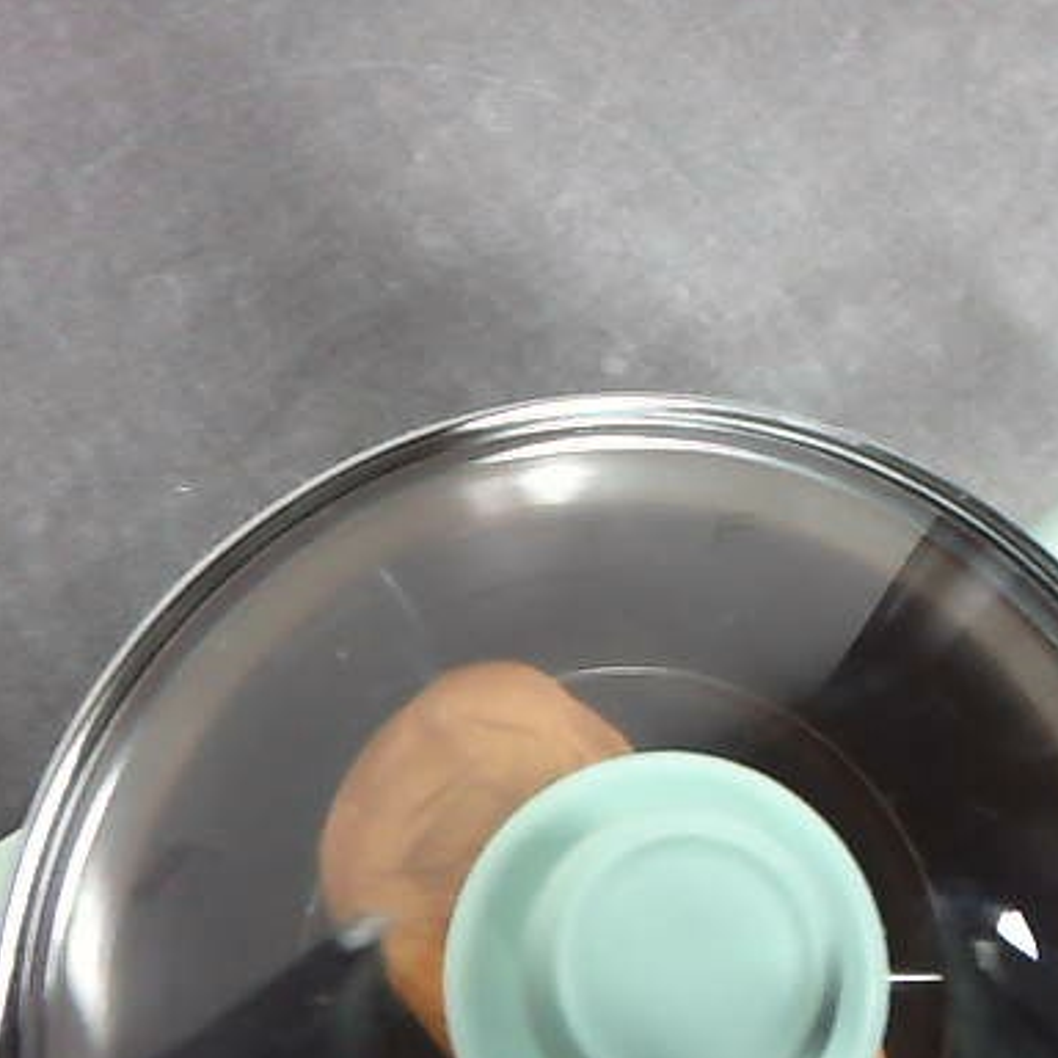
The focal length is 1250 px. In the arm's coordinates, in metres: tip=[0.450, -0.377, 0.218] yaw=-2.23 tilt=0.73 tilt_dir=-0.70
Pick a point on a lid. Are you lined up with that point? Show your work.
Lid: pixel (632, 872)
Going straight down, the gripper lands at: (675, 954)
Error right in the image ≈ -0.005 m
Error up in the image ≈ 0.006 m
Image right, in the arm's axes = (cos(yaw), sin(yaw)) = (cos(-2.23), sin(-2.23)) = (-0.612, -0.790)
Image up, in the arm's axes = (-sin(yaw), cos(yaw)) = (0.790, -0.612)
Move = error right × image right + error up × image up = -0.005 × (-0.612, -0.790) + 0.006 × (0.790, -0.612) = (0.008, 0.000) m
Goal = tip + move = (0.450, -0.377) + (0.008, 0.000) = (0.458, -0.377) m
Distance to move = √(0.008² + 0.000²) = 0.008 m
Lined up (within 0.02 m)? 0.008 < 0.02, so yes
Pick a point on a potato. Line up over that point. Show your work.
Potato: pixel (453, 822)
Going straight down, the gripper lands at: (675, 954)
Error right in the image ≈ -0.029 m
Error up in the image ≈ 0.022 m
Image right, in the arm's axes = (cos(yaw), sin(yaw)) = (cos(-2.23), sin(-2.23)) = (-0.612, -0.790)
Image up, in the arm's axes = (-sin(yaw), cos(yaw)) = (0.790, -0.612)
Move = error right × image right + error up × image up = -0.029 × (-0.612, -0.790) + 0.022 × (0.790, -0.612) = (0.035, 0.009) m
Goal = tip + move = (0.450, -0.377) + (0.035, 0.009) = (0.485, -0.368) m
Distance to move = √(0.035² + 0.009²) = 0.036 m
Lined up already (within 0.02 m)? 0.036 ≥ 0.02, so no
